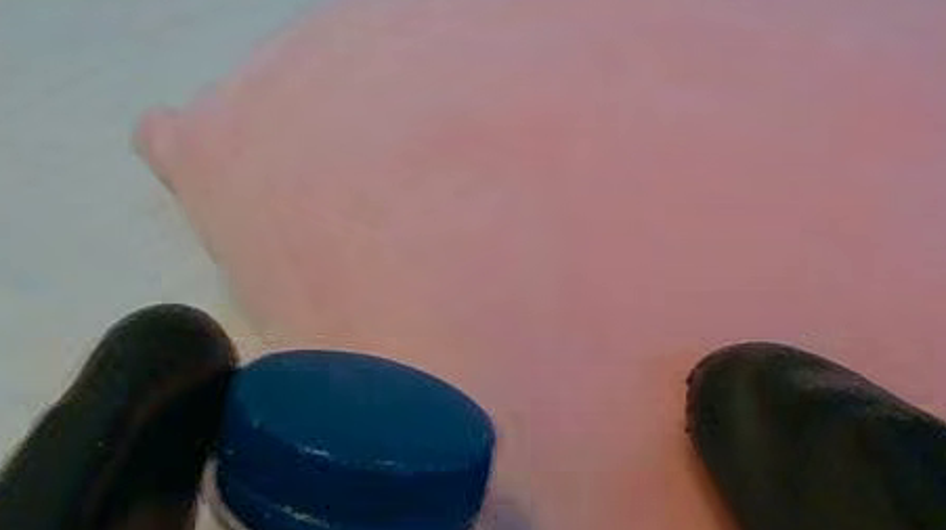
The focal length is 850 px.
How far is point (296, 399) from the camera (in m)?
0.092
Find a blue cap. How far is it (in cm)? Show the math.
Position in the image: (357, 459)
Opposite edges: (220, 436), (485, 489)
Apparent span = √((485 - 220)² + (489 - 436)²) = 270 px
Real span ≈ 2.9 cm
Distance from the camera = focal length × real span / apparent span = 850 × 2.9 / 270 = 9.1 cm
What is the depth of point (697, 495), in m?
0.103
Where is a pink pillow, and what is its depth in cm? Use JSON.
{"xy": [686, 114], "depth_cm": 14.3}
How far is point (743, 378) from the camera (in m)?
0.096
